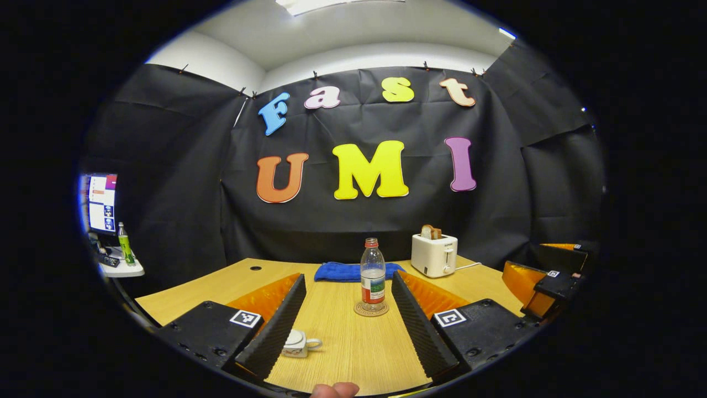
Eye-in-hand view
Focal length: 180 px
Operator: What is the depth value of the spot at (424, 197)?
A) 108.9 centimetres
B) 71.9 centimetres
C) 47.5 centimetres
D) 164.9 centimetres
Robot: B) 71.9 centimetres
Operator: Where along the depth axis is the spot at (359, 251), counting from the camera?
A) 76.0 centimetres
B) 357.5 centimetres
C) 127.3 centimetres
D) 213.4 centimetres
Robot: A) 76.0 centimetres
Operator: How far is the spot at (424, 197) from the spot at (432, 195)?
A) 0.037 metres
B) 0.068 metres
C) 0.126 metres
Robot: A) 0.037 metres
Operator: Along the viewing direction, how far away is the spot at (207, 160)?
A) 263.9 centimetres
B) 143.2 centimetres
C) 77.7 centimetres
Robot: C) 77.7 centimetres
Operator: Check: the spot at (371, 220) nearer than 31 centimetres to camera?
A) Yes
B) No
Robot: B) No
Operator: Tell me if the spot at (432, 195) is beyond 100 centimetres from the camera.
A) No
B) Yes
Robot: A) No
